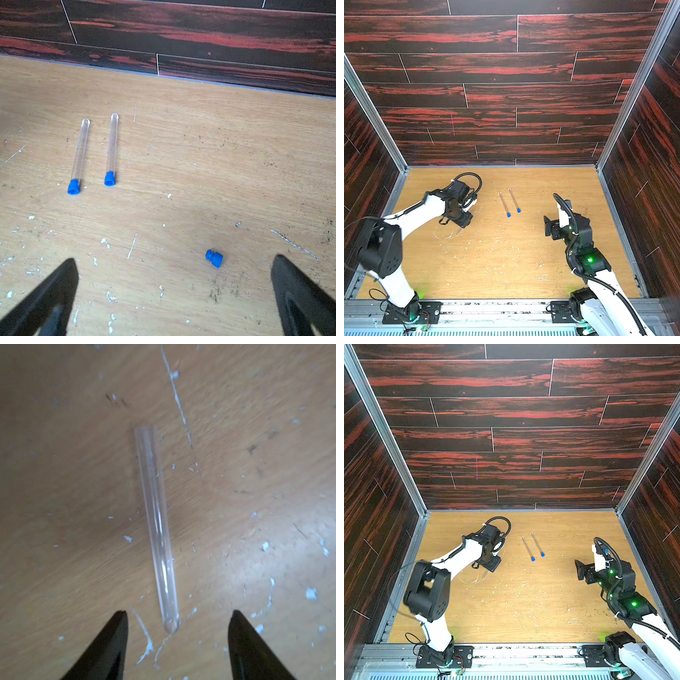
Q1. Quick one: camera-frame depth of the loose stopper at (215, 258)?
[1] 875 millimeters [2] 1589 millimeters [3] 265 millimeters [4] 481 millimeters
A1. 3

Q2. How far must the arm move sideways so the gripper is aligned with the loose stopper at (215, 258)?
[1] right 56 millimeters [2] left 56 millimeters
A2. 1

